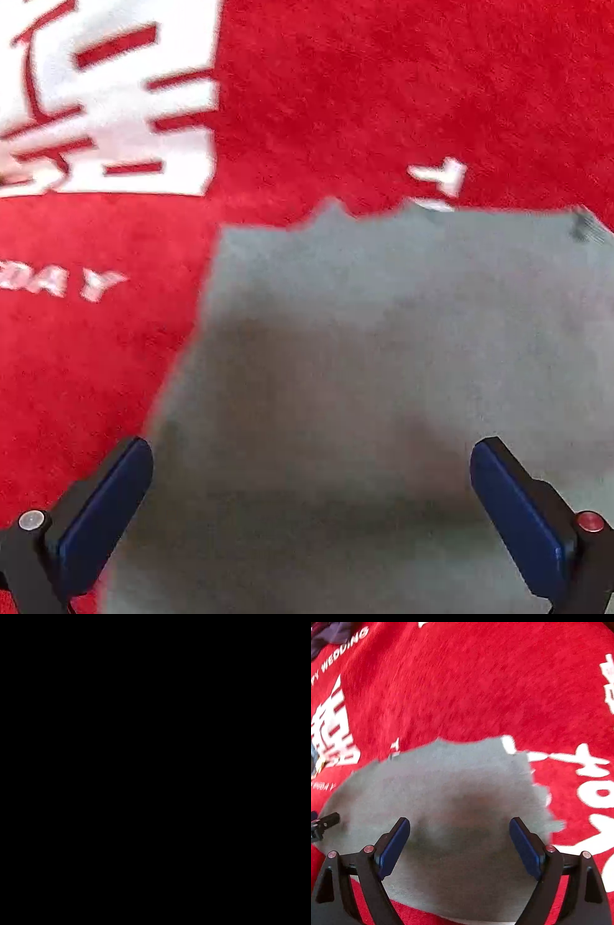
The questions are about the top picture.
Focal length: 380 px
* **the small grey knit garment @ column 430, row 375 or the red cloth @ column 368, row 59 nearer camera:** the small grey knit garment
* **the spot at column 390, row 10 depth estimate:** 202 millimetres
* **camera-to-spot at column 247, row 141 distance:** 281 millimetres
* **camera proximity the spot at column 561, row 239 vs the spot at column 490, row 479:** the spot at column 490, row 479
* **deeper of the spot at column 221, row 400 and the spot at column 523, row 305:** the spot at column 523, row 305
